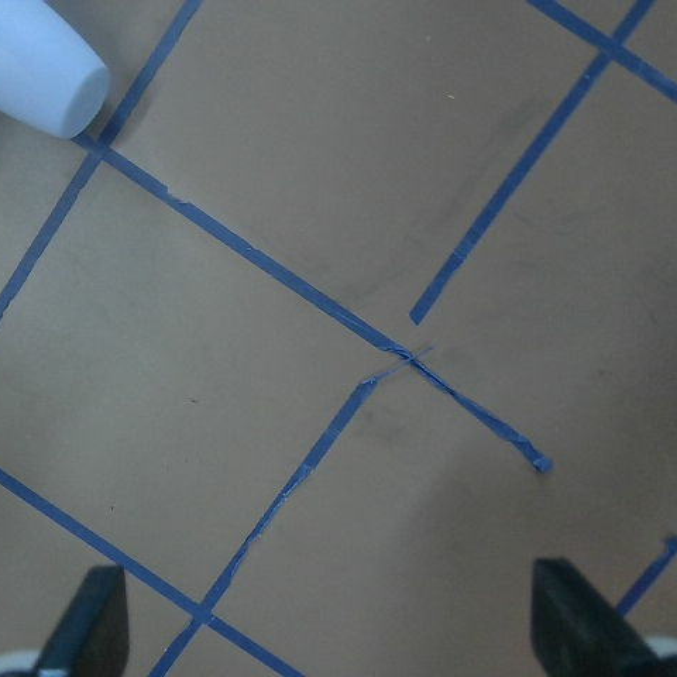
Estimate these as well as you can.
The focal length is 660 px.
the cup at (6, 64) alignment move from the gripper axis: 0.174 meters left, then 0.197 meters up
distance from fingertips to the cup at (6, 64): 0.360 meters
